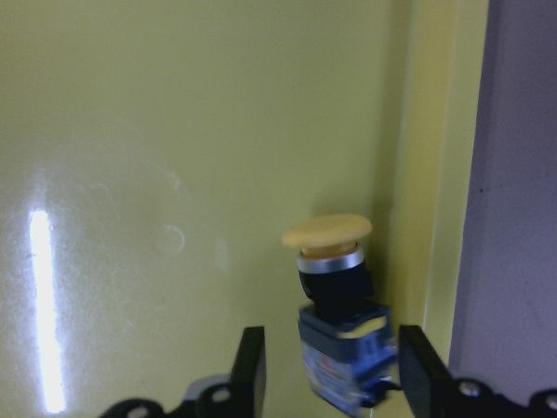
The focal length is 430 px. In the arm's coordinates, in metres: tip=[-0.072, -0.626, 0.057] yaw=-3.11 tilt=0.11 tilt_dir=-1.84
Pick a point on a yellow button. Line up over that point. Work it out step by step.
Yellow button: at (329, 231)
Where the gripper would land: (328, 339)
Error right in the image ~ 0.002 m
Error up in the image ~ 0.042 m
Image right, in the arm's axes = (cos(yaw), sin(yaw)) = (cos(-3.11), sin(-3.11)) = (-1.000, -0.032)
Image up, in the arm's axes = (-sin(yaw), cos(yaw)) = (0.032, -1.000)
Move = error right * image right + error up * image up = 0.002 * (-1.000, -0.032) + 0.042 * (0.032, -1.000) = (-0.001, -0.042) m
New position = tip + move = (-0.072, -0.626) + (-0.001, -0.042) = (-0.073, -0.668) m
Length of the move = sqrt((-0.001)**2 + (-0.042)**2) = 0.042 m
Already lined up (within 0.02 m)? 0.042 >= 0.02, so no
